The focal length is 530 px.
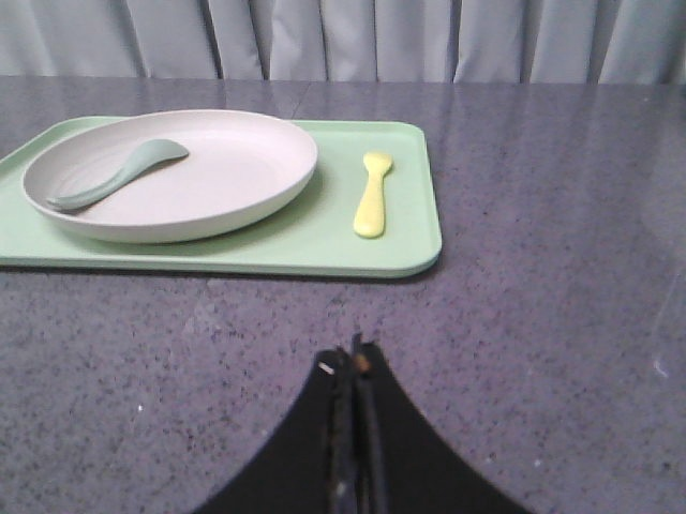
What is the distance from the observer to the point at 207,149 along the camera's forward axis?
1.654ft

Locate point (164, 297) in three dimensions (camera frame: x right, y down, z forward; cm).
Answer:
(-10.7, 3.2, 32.4)

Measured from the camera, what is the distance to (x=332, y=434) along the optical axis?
79 mm

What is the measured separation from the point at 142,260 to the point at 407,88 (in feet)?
1.558

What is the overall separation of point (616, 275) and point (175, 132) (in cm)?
39.7

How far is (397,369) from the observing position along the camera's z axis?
0.269m

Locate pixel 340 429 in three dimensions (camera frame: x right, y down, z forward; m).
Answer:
(0.000, 0.029, 0.082)

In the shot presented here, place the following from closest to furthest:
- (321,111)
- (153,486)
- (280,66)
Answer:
1. (153,486)
2. (321,111)
3. (280,66)

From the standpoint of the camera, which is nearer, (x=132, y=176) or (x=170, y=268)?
(x=170, y=268)

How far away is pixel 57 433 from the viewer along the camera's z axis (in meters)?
0.240

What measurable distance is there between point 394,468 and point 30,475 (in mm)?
215

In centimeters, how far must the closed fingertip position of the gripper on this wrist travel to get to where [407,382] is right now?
15.3

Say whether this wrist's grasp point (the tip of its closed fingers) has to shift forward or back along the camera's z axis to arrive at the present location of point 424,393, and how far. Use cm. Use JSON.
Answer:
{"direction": "forward", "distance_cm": 13.9}

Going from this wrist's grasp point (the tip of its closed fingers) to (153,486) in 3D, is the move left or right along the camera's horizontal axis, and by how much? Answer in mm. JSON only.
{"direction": "left", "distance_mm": 78}

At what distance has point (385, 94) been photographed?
0.677 metres

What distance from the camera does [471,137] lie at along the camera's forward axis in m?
0.543

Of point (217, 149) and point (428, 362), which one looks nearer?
point (428, 362)

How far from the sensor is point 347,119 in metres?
0.599

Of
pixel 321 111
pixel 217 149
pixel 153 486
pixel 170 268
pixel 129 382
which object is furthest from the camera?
pixel 321 111

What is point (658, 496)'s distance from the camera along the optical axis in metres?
0.210

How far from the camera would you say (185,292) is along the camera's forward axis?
32.7cm

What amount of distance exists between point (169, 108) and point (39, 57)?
0.876 feet

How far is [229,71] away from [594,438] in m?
0.645

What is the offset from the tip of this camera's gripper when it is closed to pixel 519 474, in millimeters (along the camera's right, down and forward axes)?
(71, 63, 102)

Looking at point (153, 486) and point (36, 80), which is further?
point (36, 80)

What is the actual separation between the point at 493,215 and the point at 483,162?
10.4 centimetres

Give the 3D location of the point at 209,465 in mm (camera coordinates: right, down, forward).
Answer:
(-55, 93, 225)
